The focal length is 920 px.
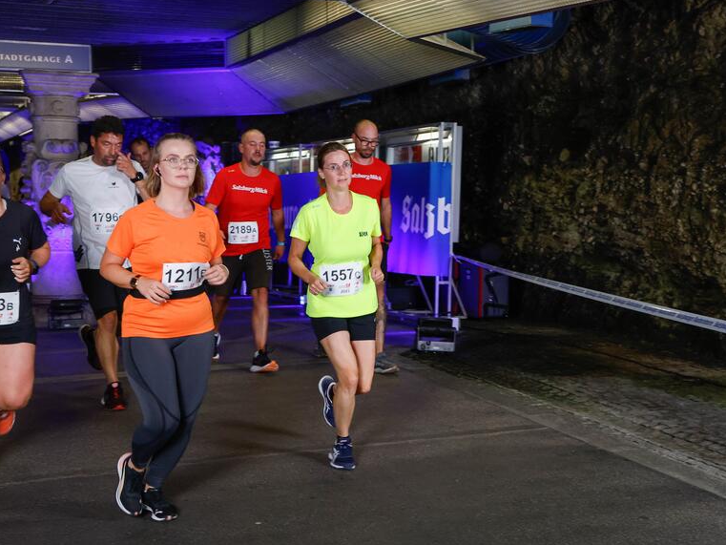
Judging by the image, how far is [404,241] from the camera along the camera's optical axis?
11379 mm

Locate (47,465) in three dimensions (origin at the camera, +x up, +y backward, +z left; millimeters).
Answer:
(-1101, -5303, 1802)

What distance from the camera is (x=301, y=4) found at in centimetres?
1326

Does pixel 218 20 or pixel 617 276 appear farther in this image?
pixel 218 20

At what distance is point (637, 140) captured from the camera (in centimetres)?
980

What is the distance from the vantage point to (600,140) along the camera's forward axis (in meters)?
10.4

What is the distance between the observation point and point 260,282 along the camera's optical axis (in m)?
8.22

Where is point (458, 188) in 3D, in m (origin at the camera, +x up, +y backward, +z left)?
(0.97, -10.57, -1.10)

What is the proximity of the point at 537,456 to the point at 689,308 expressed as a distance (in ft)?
14.3

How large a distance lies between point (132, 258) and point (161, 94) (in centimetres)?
1463

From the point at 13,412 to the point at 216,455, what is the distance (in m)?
1.16

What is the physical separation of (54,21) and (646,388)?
10307mm

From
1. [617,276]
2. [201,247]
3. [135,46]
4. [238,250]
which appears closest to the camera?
[201,247]

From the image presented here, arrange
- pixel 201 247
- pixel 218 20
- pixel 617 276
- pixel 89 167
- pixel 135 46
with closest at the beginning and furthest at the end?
pixel 201 247, pixel 89 167, pixel 617 276, pixel 218 20, pixel 135 46

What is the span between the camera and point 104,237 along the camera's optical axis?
21.3 feet

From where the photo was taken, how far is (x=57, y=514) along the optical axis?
4423 millimetres

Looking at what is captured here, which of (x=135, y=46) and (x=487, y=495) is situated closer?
(x=487, y=495)

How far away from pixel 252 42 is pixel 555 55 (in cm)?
577

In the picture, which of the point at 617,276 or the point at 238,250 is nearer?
the point at 238,250

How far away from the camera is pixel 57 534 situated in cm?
414

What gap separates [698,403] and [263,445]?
10.7ft

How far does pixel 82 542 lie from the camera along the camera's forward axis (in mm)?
4048

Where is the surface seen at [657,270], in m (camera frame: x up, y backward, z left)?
(0.02, -9.67, -3.14)
